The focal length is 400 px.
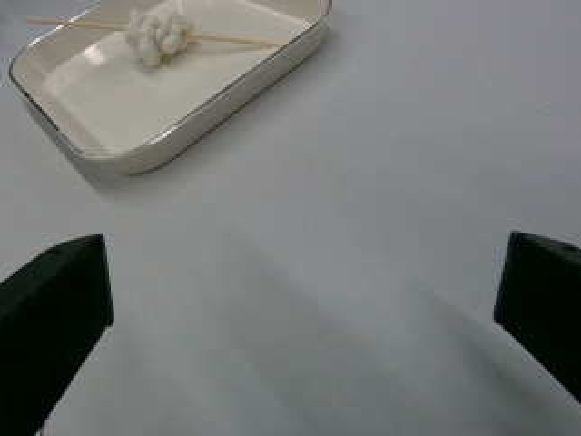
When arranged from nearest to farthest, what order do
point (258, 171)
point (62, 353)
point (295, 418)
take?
point (62, 353) < point (295, 418) < point (258, 171)

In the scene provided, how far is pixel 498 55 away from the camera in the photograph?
0.181 meters

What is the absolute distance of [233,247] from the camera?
14.3 centimetres

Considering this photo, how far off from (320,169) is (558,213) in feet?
0.265

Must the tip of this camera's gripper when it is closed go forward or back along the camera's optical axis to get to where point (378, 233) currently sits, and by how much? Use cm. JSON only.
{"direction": "forward", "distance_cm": 2.4}

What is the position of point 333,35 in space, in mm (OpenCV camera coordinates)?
(23, -98, 213)

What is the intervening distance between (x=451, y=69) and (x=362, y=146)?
6.0 centimetres

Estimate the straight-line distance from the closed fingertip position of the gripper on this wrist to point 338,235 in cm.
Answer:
3.0

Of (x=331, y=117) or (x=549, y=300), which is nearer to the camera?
(x=549, y=300)

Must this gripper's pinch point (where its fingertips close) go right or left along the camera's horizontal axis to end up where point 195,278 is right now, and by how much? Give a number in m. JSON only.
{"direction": "left", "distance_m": 0.035}

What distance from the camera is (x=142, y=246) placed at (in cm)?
15.0

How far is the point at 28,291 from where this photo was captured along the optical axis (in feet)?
0.201

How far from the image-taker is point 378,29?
0.685 ft

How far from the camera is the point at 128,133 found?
0.189 metres

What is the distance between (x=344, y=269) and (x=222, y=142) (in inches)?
3.33

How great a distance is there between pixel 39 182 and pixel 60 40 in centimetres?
11.3

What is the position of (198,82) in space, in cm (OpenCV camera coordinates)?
(-4.8, -7.1, 20.3)

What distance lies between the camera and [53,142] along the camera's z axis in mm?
199

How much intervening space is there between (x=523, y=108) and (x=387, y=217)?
75 millimetres

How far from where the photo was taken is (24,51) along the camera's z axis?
0.742 ft

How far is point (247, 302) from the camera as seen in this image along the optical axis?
12.9 centimetres

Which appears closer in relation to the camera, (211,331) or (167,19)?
(211,331)

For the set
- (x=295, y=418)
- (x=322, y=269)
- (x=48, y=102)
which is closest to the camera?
(x=295, y=418)

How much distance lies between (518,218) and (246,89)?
0.120 m

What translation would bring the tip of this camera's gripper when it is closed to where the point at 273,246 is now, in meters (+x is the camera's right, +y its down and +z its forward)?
(-0.008, 0.004, 0.028)

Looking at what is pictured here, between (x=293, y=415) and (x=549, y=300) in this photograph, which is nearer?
(x=549, y=300)

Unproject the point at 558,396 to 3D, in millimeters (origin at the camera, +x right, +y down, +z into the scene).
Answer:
(66, 44, 102)
